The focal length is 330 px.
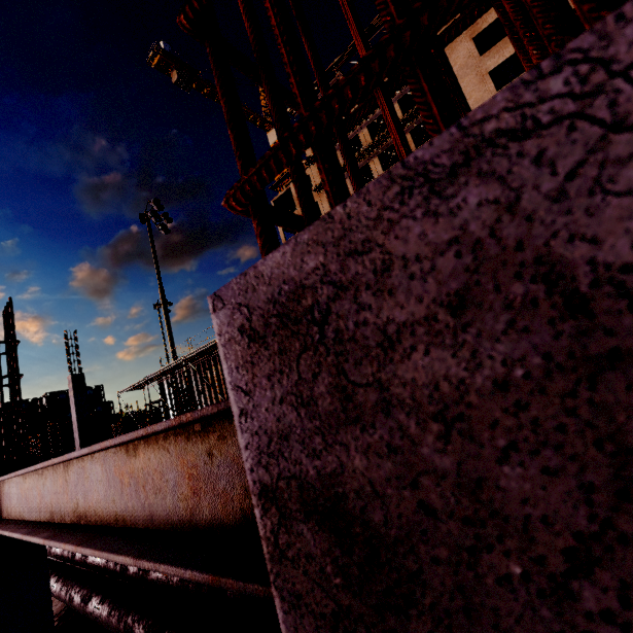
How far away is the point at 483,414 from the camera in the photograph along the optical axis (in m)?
0.27

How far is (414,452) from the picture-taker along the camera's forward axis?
0.31 m

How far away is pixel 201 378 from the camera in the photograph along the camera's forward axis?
56.9 feet

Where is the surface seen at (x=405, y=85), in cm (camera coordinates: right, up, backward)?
(942, 2444, -3532)

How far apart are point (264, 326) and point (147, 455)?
110cm

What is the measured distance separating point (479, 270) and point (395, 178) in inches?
4.7

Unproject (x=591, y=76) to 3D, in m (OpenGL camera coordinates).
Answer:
(0.19, 0.16, -0.23)

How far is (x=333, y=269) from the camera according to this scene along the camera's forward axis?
364 millimetres

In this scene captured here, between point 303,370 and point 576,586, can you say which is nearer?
point 576,586

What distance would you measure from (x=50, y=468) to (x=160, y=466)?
1457 mm

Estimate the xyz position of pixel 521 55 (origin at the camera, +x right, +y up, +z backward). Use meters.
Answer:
(0.43, 0.54, -0.69)

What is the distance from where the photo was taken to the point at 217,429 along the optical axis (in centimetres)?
96

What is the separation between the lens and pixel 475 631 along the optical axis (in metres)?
0.27

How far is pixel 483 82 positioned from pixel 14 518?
133 ft

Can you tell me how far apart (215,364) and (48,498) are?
48.9 feet

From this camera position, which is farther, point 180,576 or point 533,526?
point 180,576

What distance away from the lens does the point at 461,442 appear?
0.28 meters

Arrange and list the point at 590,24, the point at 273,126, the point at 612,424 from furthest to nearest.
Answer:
the point at 273,126, the point at 590,24, the point at 612,424

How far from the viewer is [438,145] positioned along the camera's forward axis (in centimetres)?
29

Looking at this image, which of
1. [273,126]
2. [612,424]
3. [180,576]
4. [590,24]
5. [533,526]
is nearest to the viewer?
[612,424]

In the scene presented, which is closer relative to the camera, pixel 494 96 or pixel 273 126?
pixel 494 96

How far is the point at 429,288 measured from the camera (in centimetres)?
30

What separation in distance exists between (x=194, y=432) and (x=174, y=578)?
5.96 meters
